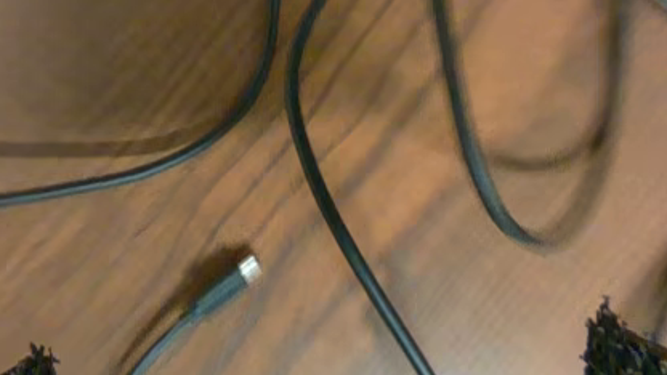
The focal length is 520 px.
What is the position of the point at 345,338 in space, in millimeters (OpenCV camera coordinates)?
(4, 53, 182)

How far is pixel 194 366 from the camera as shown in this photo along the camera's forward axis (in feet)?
0.574

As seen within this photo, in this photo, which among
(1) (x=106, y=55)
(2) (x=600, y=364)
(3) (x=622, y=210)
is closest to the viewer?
(2) (x=600, y=364)

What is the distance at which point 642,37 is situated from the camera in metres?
0.199

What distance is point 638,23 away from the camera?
0.654 ft

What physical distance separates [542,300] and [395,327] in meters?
0.056

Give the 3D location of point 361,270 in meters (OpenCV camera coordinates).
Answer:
(0.009, 0.029, 0.181)

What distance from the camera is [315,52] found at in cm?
18.4

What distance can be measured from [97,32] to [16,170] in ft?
0.178

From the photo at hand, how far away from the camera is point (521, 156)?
192 mm

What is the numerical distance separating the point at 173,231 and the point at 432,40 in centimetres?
11.3

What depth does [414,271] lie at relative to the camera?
0.185 m

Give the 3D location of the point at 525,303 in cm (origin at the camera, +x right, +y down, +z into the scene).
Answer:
(6.9, 4.2, 19.0)

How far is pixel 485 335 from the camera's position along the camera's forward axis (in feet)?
0.616

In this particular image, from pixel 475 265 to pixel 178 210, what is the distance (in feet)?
0.349

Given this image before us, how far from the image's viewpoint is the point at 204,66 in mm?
179

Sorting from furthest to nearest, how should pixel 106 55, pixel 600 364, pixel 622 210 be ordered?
1. pixel 622 210
2. pixel 106 55
3. pixel 600 364

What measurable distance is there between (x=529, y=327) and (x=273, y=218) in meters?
0.101

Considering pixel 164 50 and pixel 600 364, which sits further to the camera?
pixel 164 50

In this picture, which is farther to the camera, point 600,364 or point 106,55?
point 106,55

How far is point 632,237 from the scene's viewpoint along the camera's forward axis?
0.642ft

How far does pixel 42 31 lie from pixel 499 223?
172 millimetres
